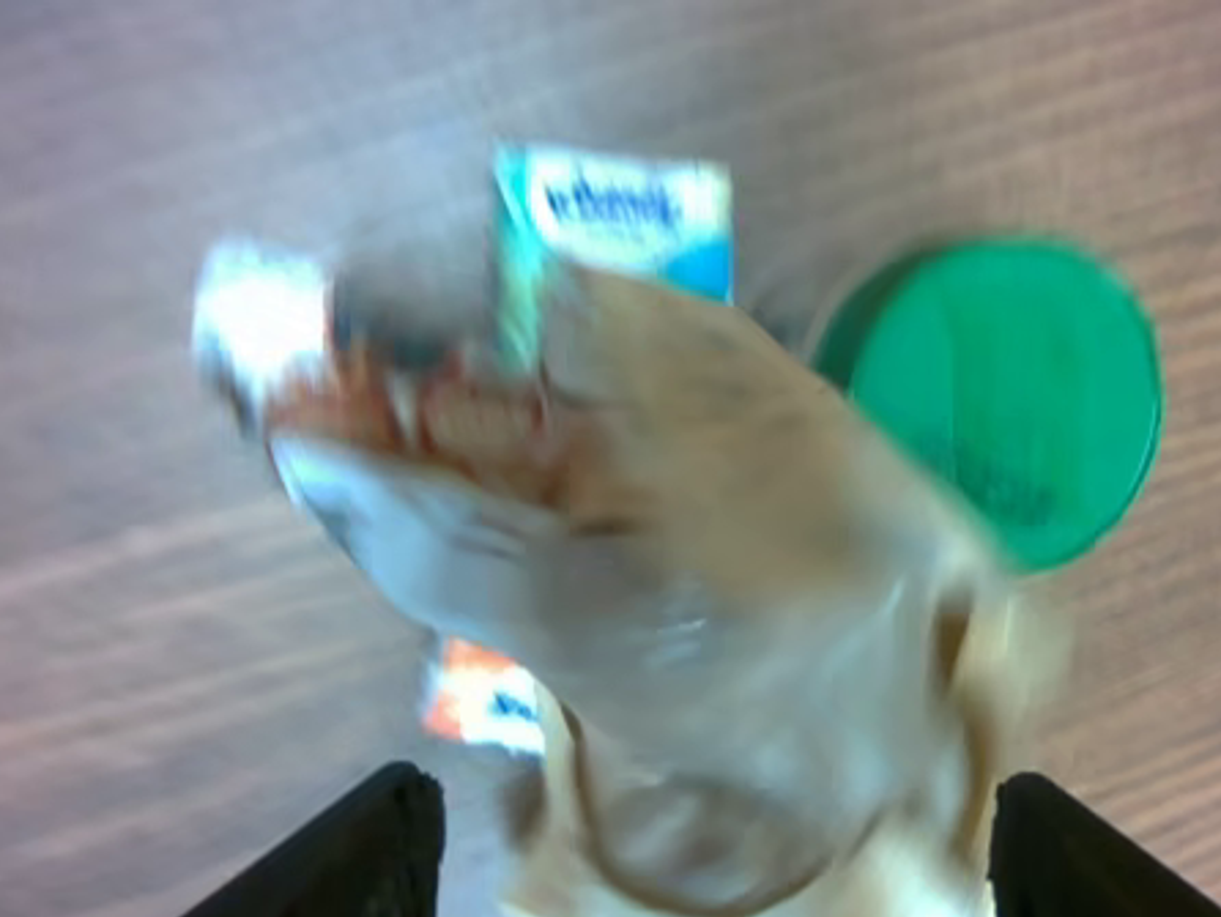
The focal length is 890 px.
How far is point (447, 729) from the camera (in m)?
0.236
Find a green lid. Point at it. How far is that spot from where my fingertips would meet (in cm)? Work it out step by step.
Where the fingertips would meet: pixel (735, 814), depth ≈ 9.5 cm
Green lid: pixel (984, 346), depth ≈ 16.2 cm
Ahead = object depth − fingertip depth = 16.2 − 9.5 = 6.7 cm
Right of the fingertips ≈ 4.5 cm
Down from the fingertips ≈ -6.1 cm
Total distance = √(ahead² + right² + down²) = √(6.7² + 4.5² + (-6.1)²) = 10.1 cm
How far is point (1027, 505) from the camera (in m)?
0.170
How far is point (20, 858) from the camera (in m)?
0.219
